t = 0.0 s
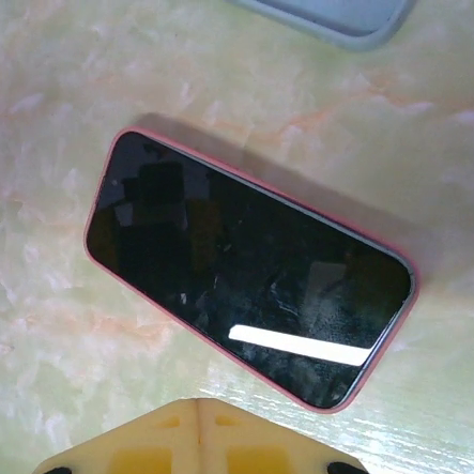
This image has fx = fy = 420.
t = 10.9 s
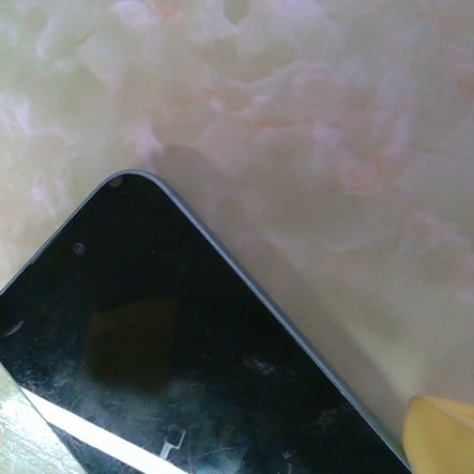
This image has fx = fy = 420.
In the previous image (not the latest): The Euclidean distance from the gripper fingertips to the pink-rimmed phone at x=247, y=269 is 9.6 cm.
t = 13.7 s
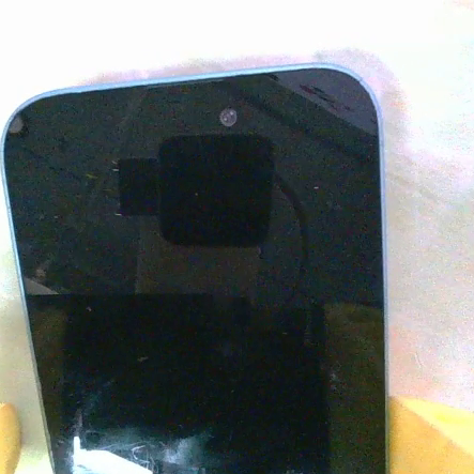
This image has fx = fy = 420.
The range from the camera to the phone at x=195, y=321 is 9.1 cm.
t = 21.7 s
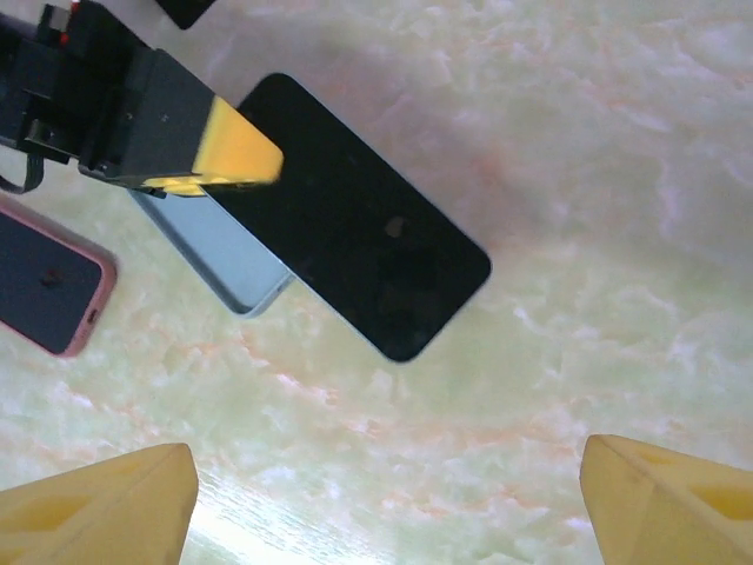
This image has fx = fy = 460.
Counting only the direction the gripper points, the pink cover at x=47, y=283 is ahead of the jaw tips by 22.5 cm.
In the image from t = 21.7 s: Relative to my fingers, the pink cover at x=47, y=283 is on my left.
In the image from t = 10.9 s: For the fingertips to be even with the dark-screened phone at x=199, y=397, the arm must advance 1.3 cm.
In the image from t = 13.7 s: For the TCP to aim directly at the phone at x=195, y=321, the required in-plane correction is 0.1 cm left and 2.1 cm up.
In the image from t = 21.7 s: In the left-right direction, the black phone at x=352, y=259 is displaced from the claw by 1.5 cm left.
